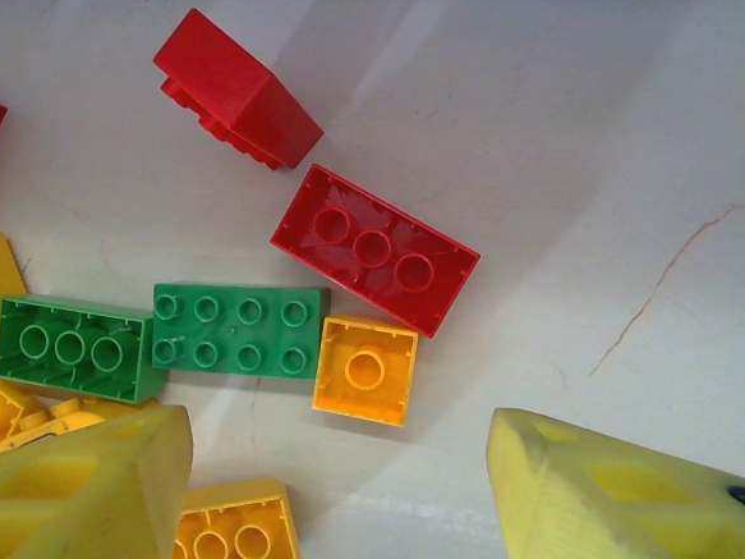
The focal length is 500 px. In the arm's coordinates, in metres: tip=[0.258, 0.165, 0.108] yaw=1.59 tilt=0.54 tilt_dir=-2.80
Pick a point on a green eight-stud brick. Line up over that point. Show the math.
Green eight-stud brick: at (240, 329)
Where the gripper would land: (380, 362)
Gap right in the image ≈ -0.049 m
Gap up in the image ≈ 0.010 m
Image right, in the arm's axes = (cos(yaw), sin(yaw)) = (cos(1.59), sin(1.59)) = (-0.019, 1.000)
Image up, in the arm's axes = (-sin(yaw), cos(yaw)) = (-1.000, -0.019)
Move = gap right × image right + gap up × image up = -0.049 × (-0.019, 1.000) + 0.010 × (-1.000, -0.019) = (-0.009, -0.049) m
Goal = tip + move = (0.258, 0.165) + (-0.009, -0.049) = (0.249, 0.116) m
Distance to move = √((-0.009)² + (-0.049)²) = 0.050 m
Lined up already (within 0.02 m)? 0.050 ≥ 0.02, so no
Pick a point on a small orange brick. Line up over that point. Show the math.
Small orange brick: at (366, 370)
Where the gripper would land: (380, 362)
Gap right in the image ≈ -0.005 m
Gap up in the image ≈ -0.003 m
Image right, in the arm's axes = (cos(yaw), sin(yaw)) = (cos(1.59), sin(1.59)) = (-0.019, 1.000)
Image up, in the arm's axes = (-sin(yaw), cos(yaw)) = (-1.000, -0.019)
Move = gap right × image right + gap up × image up = -0.005 × (-0.019, 1.000) + (-0.003) × (-1.000, -0.019) = (0.003, -0.005) m
Goal = tip + move = (0.258, 0.165) + (0.003, -0.005) = (0.261, 0.160) m
Distance to move = √(0.003² + (-0.005)²) = 0.006 m
Lined up already (within 0.02 m)? 0.006 < 0.02, so yes
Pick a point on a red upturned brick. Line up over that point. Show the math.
Red upturned brick: at (375, 246)
Where the gripper would land: (380, 362)
Gap right in the image ≈ -0.002 m
Gap up in the image ≈ 0.039 m
Image right, in the arm's axes = (cos(yaw), sin(yaw)) = (cos(1.59), sin(1.59)) = (-0.019, 1.000)
Image up, in the arm's axes = (-sin(yaw), cos(yaw)) = (-1.000, -0.019)
Move = gap right × image right + gap up × image up = -0.002 × (-0.019, 1.000) + 0.039 × (-1.000, -0.019) = (-0.039, -0.003) m
Goal = tip + move = (0.258, 0.165) + (-0.039, -0.003) = (0.219, 0.162) m
Distance to move = √((-0.039)² + (-0.003)²) = 0.039 m
Lined up already (within 0.02 m)? 0.039 ≥ 0.02, so no
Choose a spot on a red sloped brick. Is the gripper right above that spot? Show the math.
Red sloped brick: at (238, 88)
Where the gripper would land: (380, 362)
Gap right in the image ≈ -0.033 m
Gap up in the image ≈ 0.079 m
Image right, in the arm's axes = (cos(yaw), sin(yaw)) = (cos(1.59), sin(1.59)) = (-0.019, 1.000)
Image up, in the arm's axes = (-sin(yaw), cos(yaw)) = (-1.000, -0.019)
Move = gap right × image right + gap up × image up = -0.033 × (-0.019, 1.000) + 0.079 × (-1.000, -0.019) = (-0.078, -0.035) m
Goal = tip + move = (0.258, 0.165) + (-0.078, -0.035) = (0.180, 0.130) m
Distance to move = √((-0.078)² + (-0.035)²) = 0.085 m
Lined up (within 0.02 m)? 0.085 ≥ 0.02, so no
